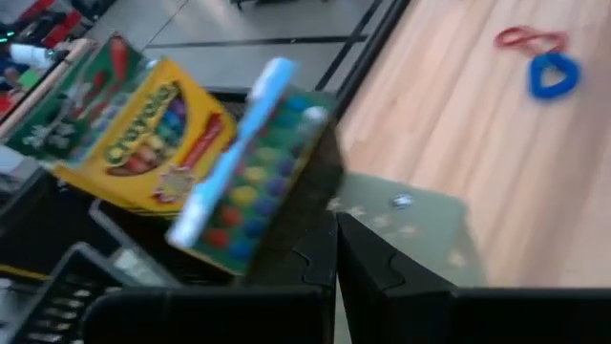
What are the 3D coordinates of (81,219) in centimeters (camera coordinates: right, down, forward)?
(-137.1, 26.9, 185.1)

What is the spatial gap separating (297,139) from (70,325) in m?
0.196

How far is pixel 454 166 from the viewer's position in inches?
12.62

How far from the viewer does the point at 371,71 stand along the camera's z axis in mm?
462

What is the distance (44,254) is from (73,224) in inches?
8.48

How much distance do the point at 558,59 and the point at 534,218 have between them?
0.574 feet

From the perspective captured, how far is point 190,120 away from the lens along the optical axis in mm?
163

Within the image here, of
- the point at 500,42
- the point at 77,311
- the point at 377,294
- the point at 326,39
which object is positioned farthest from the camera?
the point at 326,39

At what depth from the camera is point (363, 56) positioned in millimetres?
469

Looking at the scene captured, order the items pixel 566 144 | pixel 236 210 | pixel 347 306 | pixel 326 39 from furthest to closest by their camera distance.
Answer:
pixel 326 39 → pixel 566 144 → pixel 236 210 → pixel 347 306

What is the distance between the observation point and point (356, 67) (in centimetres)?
46.1

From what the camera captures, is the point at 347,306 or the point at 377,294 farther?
the point at 347,306

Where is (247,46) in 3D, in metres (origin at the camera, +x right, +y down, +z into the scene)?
(-0.539, -1.147, 2.751)

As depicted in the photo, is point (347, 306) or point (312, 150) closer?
point (347, 306)

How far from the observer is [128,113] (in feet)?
0.475

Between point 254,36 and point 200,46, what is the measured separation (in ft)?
2.873

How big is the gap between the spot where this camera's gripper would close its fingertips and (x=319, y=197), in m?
0.055

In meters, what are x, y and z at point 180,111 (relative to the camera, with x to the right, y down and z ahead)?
(-0.066, -0.033, 0.159)

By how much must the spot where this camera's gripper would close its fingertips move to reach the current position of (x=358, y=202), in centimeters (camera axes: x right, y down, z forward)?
(1.8, -0.4, 6.3)

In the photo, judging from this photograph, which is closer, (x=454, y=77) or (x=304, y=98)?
(x=304, y=98)

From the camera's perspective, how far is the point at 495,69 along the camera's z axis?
0.357 metres

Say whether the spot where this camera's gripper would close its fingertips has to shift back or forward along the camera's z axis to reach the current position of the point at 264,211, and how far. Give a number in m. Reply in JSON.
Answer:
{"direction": "forward", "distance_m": 0.026}

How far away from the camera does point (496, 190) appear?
0.287 metres

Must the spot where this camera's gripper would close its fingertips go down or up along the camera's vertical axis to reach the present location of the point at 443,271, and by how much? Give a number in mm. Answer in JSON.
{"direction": "down", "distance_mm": 24}

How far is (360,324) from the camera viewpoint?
0.074m

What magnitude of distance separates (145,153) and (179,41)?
13.318 feet

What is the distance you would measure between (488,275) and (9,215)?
7.891 ft
